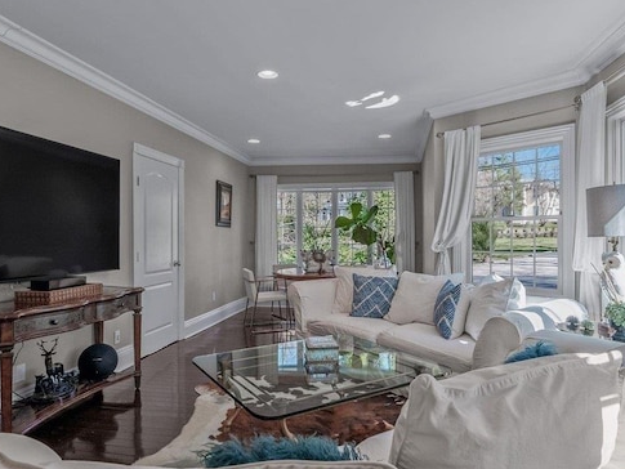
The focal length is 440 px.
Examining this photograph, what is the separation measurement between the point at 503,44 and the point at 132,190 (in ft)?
11.1

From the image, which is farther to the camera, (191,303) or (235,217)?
(235,217)

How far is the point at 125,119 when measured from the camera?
414 centimetres

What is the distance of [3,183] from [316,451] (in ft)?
9.48

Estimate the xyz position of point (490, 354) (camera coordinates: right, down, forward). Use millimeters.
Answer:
(826, 561, 2030)

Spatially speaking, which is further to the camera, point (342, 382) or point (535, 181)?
point (535, 181)

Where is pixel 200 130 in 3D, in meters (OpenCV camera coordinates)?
(-1.41, -1.30, 5.53)

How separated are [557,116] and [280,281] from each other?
13.8 feet

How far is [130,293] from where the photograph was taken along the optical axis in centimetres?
339

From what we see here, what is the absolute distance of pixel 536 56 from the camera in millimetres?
3352

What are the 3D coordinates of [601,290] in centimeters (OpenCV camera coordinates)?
(222, 43, 338)

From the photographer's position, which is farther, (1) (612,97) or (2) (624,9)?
(1) (612,97)

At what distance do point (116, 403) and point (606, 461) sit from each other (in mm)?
3154

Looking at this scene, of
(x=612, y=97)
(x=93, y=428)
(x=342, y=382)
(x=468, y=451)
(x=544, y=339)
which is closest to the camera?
(x=468, y=451)

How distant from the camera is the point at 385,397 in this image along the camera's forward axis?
10.8ft

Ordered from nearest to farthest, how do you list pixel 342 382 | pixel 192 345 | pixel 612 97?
pixel 342 382
pixel 612 97
pixel 192 345

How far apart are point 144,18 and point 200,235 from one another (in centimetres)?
329

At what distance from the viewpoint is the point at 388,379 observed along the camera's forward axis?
2367 millimetres

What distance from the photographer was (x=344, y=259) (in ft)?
25.0

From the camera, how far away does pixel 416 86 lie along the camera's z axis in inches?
158

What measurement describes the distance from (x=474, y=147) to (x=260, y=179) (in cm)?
402

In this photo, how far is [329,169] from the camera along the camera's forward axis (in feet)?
24.7

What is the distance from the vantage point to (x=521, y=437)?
0.74 meters
